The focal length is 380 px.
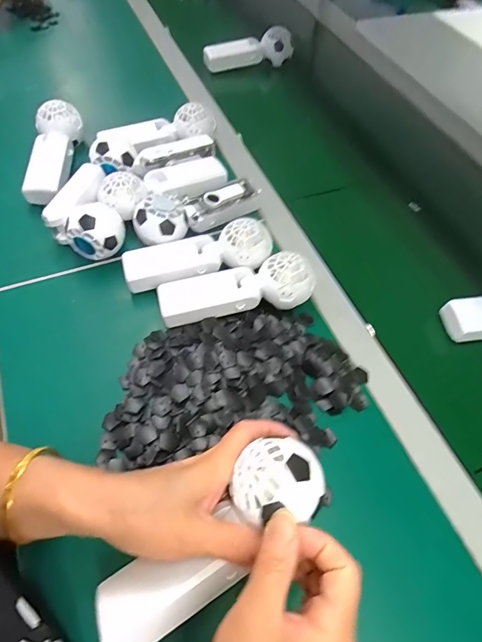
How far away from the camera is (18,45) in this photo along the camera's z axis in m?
0.740

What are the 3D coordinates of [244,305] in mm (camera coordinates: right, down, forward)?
(4, -17, 422)

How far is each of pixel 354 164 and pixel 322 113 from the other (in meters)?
0.190

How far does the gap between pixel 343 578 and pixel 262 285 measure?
0.279 meters

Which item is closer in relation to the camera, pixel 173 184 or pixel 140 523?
pixel 140 523

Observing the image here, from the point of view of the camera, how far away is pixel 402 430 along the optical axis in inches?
15.42

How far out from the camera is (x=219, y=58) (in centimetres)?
71.3

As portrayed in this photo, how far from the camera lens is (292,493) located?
0.789 feet

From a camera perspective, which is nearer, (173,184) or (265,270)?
(265,270)

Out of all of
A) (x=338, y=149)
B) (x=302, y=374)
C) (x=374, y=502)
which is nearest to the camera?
(x=374, y=502)

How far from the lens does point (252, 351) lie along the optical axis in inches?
15.75

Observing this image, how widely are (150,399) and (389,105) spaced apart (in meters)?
0.974

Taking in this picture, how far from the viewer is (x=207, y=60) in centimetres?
73.5

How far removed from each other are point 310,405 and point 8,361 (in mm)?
472

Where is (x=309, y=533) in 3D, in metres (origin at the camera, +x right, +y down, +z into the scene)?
(0.041, 0.128, 0.231)

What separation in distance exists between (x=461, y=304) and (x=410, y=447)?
0.180 m

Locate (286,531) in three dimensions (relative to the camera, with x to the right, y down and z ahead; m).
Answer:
(0.027, 0.124, 0.226)

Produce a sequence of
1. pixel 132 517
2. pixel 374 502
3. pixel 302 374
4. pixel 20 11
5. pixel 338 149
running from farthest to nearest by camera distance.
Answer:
pixel 338 149 → pixel 20 11 → pixel 302 374 → pixel 374 502 → pixel 132 517

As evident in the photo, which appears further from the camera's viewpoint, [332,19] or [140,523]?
[332,19]

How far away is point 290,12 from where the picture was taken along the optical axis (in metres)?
1.205

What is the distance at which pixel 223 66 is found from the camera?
0.728m

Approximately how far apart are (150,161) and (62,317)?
264mm

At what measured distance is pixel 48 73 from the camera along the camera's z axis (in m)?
0.728
